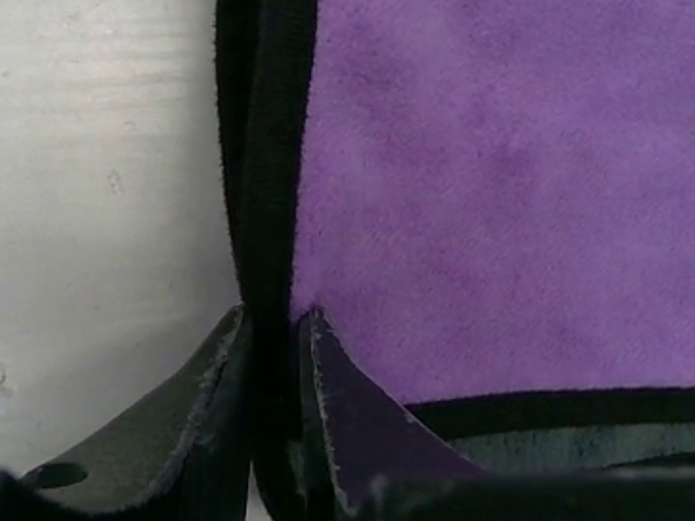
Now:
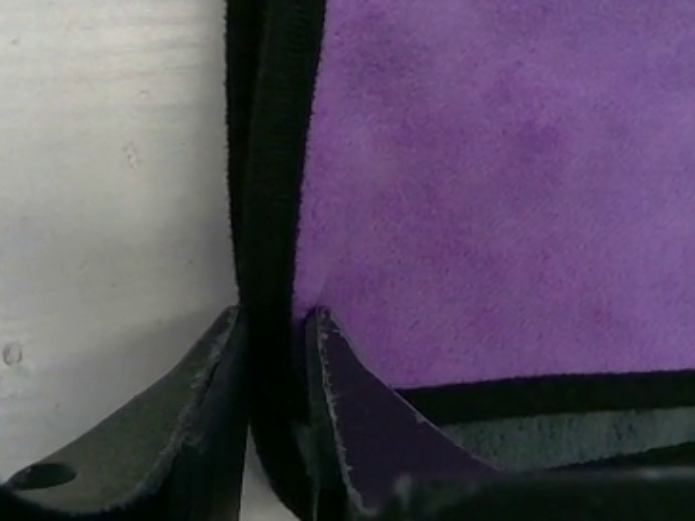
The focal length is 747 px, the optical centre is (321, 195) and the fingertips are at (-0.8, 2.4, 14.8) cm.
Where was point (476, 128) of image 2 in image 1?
[454, 148]
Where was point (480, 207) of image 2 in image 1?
[459, 226]
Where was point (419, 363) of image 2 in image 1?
[404, 380]
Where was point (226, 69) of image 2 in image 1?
[216, 91]
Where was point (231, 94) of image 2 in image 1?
[223, 113]
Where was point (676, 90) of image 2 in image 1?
[637, 120]
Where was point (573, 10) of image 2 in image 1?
[540, 38]
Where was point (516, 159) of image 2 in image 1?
[491, 180]
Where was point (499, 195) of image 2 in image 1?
[475, 215]
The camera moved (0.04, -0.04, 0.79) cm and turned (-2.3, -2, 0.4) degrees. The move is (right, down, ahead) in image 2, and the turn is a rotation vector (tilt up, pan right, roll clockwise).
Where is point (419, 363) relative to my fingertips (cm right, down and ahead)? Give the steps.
Same point in image 1: (404, 380)
Lens distortion: too large to triangulate
Estimated depth ≈ 16.4 cm
Right of the camera = (x - centre x) * depth / focal length = (419 - 321) * 16.4 / 747 = 2.2 cm
Down from the camera = (y - centre y) * depth / focal length = (363 - 195) * 16.4 / 747 = 3.7 cm
Offset = (right, down, depth) - fingertips = (2.2, 3.7, 16.4) - (-0.8, 2.4, 14.8) = (3.0, 1.3, 1.6) cm
Between the fingers? no
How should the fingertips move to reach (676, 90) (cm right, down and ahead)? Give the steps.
Same point in image 1: (637, 120)
Lens distortion: too large to triangulate
Estimated depth ≈ 18.2 cm
Right of the camera = (x - centre x) * depth / focal length = (676 - 321) * 18.2 / 747 = 8.6 cm
Down from the camera = (y - centre y) * depth / focal length = (90 - 195) * 18.2 / 747 = -2.6 cm
Offset = (right, down, depth) - fingertips = (8.6, -2.6, 18.2) - (-0.8, 2.4, 14.8) = (9.4, -5.0, 3.4) cm
Between the fingers? no
